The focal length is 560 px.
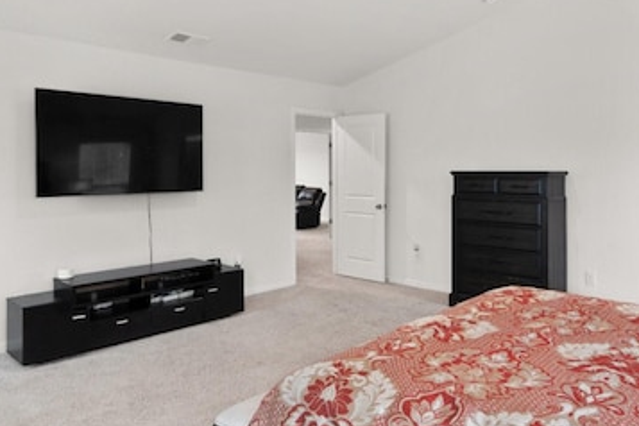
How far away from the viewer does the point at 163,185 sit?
187 inches

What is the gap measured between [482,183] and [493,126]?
0.71 meters

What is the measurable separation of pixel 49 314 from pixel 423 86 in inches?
153

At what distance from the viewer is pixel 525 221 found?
4.58 meters

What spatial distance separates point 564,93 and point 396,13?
162cm

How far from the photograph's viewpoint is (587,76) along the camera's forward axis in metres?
4.52

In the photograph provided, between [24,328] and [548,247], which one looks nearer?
[24,328]

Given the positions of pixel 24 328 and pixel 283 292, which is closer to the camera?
pixel 24 328

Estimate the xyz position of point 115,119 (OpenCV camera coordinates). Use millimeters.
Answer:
(-1578, -743, 4390)

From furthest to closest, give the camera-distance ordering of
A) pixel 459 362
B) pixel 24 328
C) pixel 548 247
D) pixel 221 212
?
pixel 221 212 > pixel 548 247 > pixel 24 328 > pixel 459 362

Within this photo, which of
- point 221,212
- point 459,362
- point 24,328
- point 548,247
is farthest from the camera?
point 221,212

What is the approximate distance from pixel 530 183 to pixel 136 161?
10.5ft

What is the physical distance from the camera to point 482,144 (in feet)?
17.3

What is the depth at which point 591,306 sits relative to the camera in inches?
99.6

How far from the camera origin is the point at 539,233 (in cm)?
452

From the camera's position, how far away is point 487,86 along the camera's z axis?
17.0ft

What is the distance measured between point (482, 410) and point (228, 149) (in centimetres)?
424

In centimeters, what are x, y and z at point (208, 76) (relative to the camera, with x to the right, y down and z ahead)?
(-102, -128, 515)

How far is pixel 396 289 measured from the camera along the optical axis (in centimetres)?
582

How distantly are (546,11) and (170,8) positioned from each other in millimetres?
3173

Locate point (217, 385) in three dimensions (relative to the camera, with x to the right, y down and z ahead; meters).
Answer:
(-0.59, 1.00, 3.44)

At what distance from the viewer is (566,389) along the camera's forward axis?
5.38ft

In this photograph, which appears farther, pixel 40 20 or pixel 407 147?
pixel 407 147
